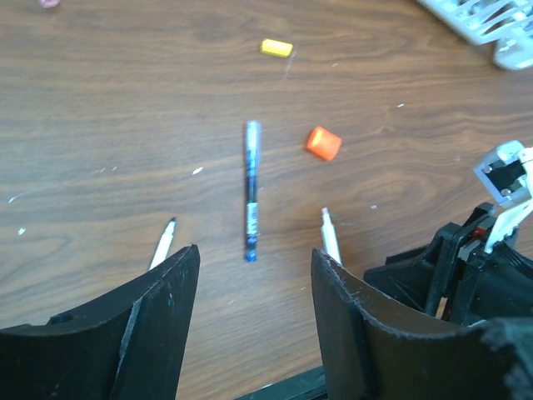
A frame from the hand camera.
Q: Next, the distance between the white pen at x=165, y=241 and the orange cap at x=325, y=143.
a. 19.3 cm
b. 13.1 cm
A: a
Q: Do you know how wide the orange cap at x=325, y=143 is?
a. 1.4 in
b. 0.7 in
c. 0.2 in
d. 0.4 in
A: a
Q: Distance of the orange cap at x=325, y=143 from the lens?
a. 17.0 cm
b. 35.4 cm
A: b
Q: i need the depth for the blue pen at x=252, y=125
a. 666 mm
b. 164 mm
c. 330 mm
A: c
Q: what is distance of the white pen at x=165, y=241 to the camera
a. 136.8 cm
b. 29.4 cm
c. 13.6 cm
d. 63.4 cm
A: b
